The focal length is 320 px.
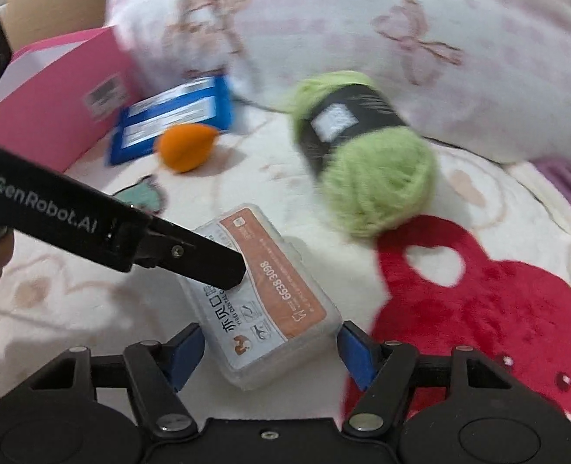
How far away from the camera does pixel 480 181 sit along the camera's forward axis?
225mm

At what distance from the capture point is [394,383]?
73 millimetres

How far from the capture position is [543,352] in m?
0.140

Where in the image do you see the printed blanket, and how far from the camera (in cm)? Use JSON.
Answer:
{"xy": [489, 301], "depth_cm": 16.4}

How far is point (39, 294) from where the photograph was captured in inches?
7.22

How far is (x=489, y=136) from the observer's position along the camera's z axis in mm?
231

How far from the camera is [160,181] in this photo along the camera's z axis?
0.798 feet

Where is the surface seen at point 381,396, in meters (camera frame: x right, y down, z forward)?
(0.022, 0.037, 0.067)

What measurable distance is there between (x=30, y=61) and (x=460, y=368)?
0.608 meters

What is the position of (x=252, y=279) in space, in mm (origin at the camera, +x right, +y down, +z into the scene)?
(-14, 20, 138)

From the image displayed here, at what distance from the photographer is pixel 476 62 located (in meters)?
0.202

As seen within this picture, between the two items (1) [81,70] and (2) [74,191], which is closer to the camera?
(2) [74,191]

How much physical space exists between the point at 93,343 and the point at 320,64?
0.265m

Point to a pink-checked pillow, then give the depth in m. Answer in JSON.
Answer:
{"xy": [358, 17], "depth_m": 0.225}

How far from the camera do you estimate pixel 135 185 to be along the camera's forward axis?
24.4cm

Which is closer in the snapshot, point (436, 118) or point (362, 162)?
point (362, 162)

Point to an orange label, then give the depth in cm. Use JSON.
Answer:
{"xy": [271, 301], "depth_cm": 13.2}

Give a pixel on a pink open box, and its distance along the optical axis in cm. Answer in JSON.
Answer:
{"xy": [57, 105], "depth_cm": 23.7}

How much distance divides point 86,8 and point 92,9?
17 mm

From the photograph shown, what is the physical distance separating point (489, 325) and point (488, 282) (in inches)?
1.19

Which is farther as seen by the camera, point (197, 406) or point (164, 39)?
point (164, 39)
